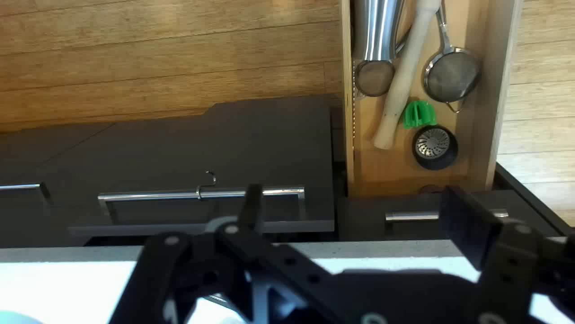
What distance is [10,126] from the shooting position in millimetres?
1255

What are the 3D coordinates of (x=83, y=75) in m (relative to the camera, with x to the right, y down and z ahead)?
(-0.716, -0.304, 1.149)

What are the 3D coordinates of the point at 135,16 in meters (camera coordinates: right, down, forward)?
(-0.491, -0.467, 1.052)

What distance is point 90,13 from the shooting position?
1.062 m

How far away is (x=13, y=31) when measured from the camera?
111.1 centimetres

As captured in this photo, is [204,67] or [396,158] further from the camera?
[204,67]

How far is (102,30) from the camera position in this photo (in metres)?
1.080

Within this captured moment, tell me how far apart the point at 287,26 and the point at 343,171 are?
58.2cm

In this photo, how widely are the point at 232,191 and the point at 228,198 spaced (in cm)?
2.2

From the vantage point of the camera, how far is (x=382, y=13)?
0.513 meters

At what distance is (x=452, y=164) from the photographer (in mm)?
657

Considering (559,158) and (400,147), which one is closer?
(400,147)

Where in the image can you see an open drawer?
[501, 99]

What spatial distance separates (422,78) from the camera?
0.613 meters

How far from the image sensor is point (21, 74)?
1.169 meters

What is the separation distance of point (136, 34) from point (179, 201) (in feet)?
2.598

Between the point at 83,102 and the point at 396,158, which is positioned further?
the point at 83,102

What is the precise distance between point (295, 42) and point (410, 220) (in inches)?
28.60
